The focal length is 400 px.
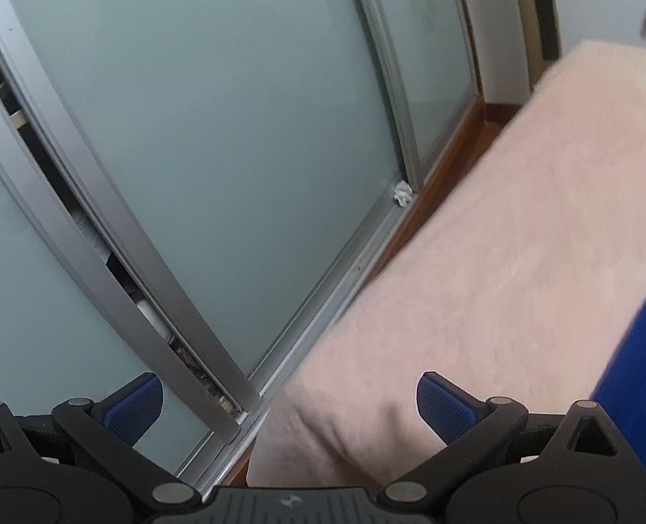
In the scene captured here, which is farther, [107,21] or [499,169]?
[107,21]

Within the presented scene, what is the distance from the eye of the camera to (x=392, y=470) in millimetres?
182

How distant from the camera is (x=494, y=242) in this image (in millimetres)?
259

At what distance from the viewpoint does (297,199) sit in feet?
2.379

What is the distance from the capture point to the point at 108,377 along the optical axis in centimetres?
47.0

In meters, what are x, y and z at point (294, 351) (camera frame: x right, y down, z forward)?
(-0.054, 0.172, 0.753)

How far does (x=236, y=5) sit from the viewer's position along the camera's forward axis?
52.8 cm

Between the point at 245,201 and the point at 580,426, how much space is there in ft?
1.950

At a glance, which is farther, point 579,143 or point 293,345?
point 293,345

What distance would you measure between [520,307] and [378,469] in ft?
0.401

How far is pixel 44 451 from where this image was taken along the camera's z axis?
7.3 cm

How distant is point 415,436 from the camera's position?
18.0 cm

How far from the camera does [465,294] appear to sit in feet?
0.765

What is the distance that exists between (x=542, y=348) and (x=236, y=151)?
52.3cm

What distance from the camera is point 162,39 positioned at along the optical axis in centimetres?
45.3

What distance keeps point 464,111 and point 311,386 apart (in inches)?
52.63

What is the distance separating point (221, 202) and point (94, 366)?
1.007ft

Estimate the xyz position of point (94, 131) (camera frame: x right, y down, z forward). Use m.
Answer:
(-0.275, -0.165, 0.410)

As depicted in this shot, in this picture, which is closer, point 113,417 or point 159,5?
point 113,417

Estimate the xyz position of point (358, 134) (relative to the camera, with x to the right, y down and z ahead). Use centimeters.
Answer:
(8.1, -27.9, 84.1)

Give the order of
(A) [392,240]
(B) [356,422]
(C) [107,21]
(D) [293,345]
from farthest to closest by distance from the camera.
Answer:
(A) [392,240] → (D) [293,345] → (C) [107,21] → (B) [356,422]

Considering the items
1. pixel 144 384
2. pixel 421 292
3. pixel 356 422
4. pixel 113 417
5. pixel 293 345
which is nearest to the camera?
pixel 113 417

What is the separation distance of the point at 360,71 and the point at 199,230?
0.513 meters
